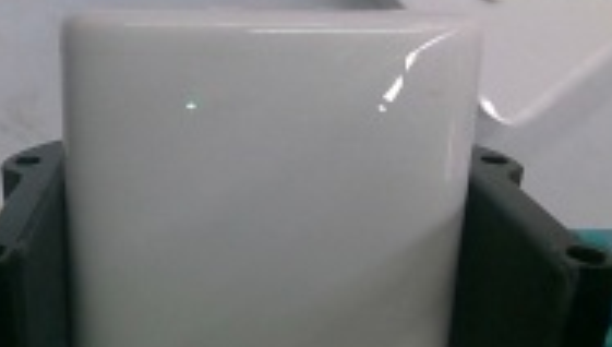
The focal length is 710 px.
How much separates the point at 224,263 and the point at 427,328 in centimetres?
2.8

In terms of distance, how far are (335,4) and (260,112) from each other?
177 millimetres

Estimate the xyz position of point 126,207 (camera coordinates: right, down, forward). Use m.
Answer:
(-0.023, 0.004, 0.090)

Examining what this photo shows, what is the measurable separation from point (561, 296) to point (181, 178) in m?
0.04

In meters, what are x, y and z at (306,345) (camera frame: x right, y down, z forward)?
(0.000, 0.023, 0.096)

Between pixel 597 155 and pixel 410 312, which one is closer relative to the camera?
pixel 410 312

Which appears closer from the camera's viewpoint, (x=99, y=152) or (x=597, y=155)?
(x=99, y=152)

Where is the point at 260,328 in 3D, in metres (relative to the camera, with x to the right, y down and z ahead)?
(-0.006, 0.021, 0.094)

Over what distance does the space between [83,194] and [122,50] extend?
0.064 feet

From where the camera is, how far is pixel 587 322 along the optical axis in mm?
80

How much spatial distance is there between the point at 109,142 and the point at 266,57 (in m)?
0.02

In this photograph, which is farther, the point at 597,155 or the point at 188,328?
the point at 597,155

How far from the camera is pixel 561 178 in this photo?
0.906 ft

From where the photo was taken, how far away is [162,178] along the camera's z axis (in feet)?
0.29

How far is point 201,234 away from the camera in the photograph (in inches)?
3.58

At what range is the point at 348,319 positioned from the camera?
9.6 centimetres

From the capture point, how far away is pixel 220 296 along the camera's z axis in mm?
93

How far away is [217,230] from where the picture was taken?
0.299 feet

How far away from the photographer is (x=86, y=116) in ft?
0.29

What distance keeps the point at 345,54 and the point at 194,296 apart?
3.7 centimetres

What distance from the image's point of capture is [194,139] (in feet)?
0.29
